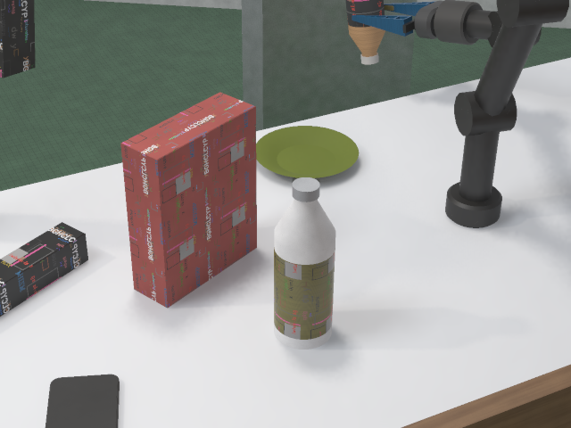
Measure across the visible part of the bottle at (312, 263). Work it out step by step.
Physical size ≈ 6.6 cm
Endpoints: (274, 263), (334, 263)
Size in pixels = 334 - 274 = 60 px
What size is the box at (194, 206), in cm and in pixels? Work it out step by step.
Physical size ≈ 22.0 cm
Endpoints: (186, 109), (202, 283)
Size in pixels = √((202 - 186)² + (283 - 109)²) = 175 px
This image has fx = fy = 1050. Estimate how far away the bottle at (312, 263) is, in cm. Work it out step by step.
Depth = focal length · physical size / size in pixels = 1050 · 6.6 / 60 = 115.5 cm
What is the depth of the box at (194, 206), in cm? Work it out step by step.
Depth = focal length · physical size / size in pixels = 1050 · 22.0 / 175 = 132.0 cm
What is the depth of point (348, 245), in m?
1.392
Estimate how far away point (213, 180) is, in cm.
125.8
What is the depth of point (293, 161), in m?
1.564
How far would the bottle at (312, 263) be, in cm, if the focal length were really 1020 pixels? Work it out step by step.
Depth = focal length · physical size / size in pixels = 1020 · 6.6 / 60 = 112.2 cm
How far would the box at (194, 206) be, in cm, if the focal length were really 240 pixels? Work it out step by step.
Depth = focal length · physical size / size in pixels = 240 · 22.0 / 175 = 30.2 cm
